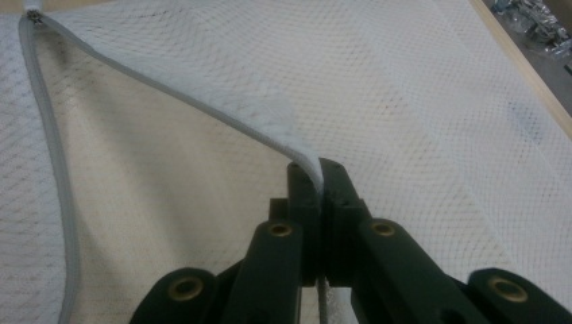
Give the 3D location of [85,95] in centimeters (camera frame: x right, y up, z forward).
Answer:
(-12.0, 4.0, 17.4)

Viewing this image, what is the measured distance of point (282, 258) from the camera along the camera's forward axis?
0.199 feet

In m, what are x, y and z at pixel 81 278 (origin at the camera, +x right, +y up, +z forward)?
(-0.100, -0.057, 0.143)

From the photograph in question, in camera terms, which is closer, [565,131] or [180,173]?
[180,173]

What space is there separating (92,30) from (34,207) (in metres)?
0.115

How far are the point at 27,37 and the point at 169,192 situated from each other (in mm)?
126

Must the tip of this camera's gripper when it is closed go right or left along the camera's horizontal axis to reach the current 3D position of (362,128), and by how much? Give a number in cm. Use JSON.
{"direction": "right", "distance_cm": 5.1}

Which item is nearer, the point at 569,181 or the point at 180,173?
the point at 180,173

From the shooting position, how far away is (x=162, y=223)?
162 millimetres

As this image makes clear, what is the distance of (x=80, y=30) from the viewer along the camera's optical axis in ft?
0.602

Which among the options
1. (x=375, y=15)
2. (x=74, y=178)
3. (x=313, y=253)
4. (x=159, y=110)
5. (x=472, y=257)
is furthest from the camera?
(x=375, y=15)

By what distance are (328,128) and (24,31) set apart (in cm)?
20.0

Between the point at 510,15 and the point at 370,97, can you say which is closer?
the point at 370,97

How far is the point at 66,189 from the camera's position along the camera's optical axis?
0.504 ft

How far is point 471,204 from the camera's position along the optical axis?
0.778ft

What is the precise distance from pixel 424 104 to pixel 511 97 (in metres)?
0.122

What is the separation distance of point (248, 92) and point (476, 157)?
0.207 m

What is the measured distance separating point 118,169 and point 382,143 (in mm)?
185

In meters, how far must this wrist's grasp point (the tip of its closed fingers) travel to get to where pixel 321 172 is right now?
0.016

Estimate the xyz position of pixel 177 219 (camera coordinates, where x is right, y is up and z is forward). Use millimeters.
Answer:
(-61, -33, 166)

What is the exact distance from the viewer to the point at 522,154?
0.915 ft

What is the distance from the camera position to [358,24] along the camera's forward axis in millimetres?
270

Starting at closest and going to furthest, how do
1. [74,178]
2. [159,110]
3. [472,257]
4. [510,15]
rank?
1. [74,178]
2. [159,110]
3. [472,257]
4. [510,15]

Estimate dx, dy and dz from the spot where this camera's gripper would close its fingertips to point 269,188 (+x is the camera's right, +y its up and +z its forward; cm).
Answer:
(-1.9, -1.0, 7.6)

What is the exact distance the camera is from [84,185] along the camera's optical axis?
0.515 ft

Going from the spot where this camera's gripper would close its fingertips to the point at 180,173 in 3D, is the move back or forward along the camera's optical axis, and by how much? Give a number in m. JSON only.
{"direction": "forward", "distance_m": 0.063}

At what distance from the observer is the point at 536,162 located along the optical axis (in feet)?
0.920
